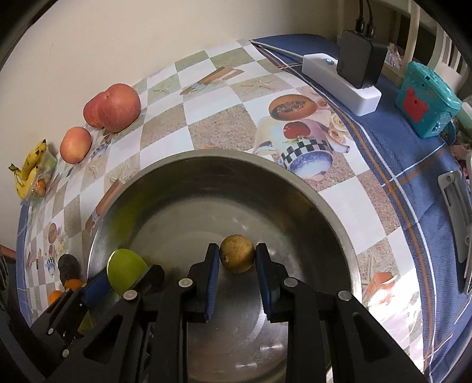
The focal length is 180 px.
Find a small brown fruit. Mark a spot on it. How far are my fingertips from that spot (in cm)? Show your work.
Where the fingertips would meet: at (236, 252), depth ≈ 12.9 cm
Small brown fruit: at (237, 257), depth ≈ 11.4 cm
Ahead = object depth − fingertip depth = 11.4 − 12.9 = -1.5 cm
Right of the fingertips ≈ 0.1 cm
Down from the fingertips ≈ -0.1 cm
Distance = √(ahead² + right² + down²) = √((-1.5)² + 0.1² + (-0.1)²) = 1.5 cm
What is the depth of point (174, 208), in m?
0.161
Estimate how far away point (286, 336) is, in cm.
10.7
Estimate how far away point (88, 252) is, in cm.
13.4
